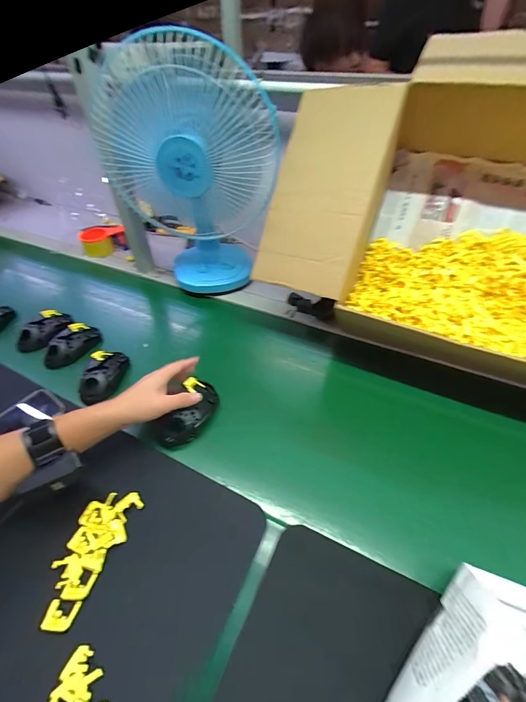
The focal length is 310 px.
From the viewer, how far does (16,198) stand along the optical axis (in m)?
1.193

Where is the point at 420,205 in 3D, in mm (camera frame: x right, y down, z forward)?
(335, -308, 662)

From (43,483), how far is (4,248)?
91.9 cm

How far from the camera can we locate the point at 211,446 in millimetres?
502

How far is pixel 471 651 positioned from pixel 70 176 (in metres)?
1.364

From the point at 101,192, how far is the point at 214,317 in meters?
0.622

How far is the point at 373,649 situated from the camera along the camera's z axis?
332 mm

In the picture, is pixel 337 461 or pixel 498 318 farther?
pixel 498 318

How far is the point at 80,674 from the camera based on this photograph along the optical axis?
30.3 cm

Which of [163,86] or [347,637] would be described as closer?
[347,637]

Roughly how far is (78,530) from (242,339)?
427mm

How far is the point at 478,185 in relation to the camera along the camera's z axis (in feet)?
2.083

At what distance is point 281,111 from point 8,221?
101.8cm

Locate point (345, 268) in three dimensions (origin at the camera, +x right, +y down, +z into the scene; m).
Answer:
(0.135, -0.134, 0.511)

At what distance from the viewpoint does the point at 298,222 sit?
0.560 m

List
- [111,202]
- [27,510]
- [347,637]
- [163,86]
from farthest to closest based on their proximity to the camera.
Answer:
[111,202], [163,86], [27,510], [347,637]

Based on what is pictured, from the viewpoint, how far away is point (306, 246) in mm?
541

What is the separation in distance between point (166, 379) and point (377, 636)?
0.405m

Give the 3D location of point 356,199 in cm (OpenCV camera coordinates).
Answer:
(15.1, -24.3, 50.2)

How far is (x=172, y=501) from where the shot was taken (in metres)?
0.423

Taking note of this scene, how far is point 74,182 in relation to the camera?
102.2 centimetres

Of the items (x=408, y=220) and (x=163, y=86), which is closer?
(x=163, y=86)

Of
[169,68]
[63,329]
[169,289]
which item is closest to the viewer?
[169,68]
